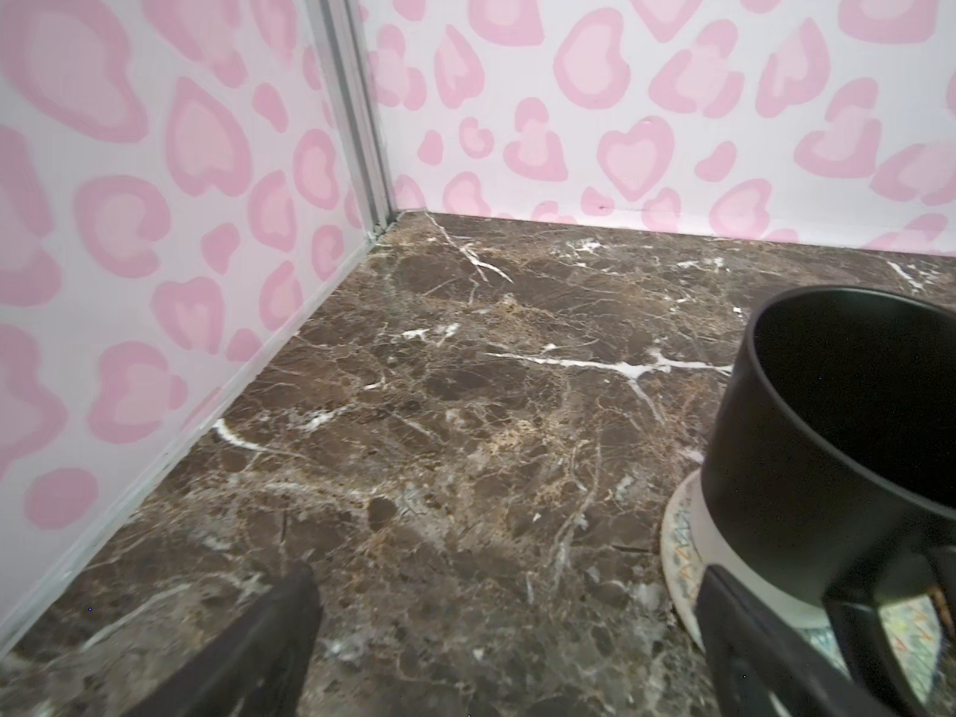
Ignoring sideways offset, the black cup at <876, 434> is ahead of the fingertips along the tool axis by 7 centimetres.
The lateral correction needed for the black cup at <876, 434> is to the right.
